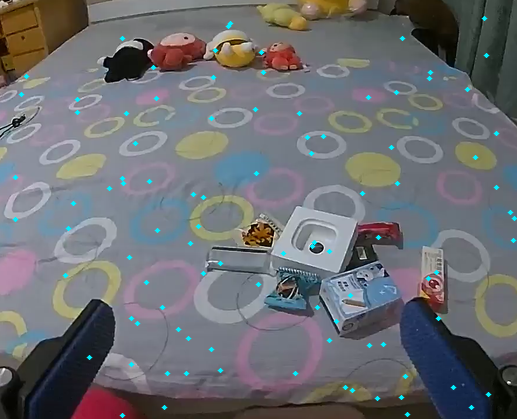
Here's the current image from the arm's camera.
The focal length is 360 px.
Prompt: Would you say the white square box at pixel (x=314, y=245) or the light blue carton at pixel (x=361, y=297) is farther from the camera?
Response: white square box

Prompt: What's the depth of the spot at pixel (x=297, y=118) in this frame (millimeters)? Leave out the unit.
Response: 813

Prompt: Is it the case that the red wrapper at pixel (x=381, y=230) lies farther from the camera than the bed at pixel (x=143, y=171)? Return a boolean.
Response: false

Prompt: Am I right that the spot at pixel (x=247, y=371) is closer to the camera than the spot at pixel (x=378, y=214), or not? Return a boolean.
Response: true

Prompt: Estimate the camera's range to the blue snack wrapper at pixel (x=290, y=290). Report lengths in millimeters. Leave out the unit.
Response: 428

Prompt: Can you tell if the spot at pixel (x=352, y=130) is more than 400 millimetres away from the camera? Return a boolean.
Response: true

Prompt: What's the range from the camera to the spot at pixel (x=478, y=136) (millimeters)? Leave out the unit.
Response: 744

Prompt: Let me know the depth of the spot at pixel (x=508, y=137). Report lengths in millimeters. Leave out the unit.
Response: 735

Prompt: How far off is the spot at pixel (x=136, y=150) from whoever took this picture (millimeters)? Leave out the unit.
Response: 736

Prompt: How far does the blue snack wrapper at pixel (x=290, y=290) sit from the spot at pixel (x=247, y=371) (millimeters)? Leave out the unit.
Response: 110

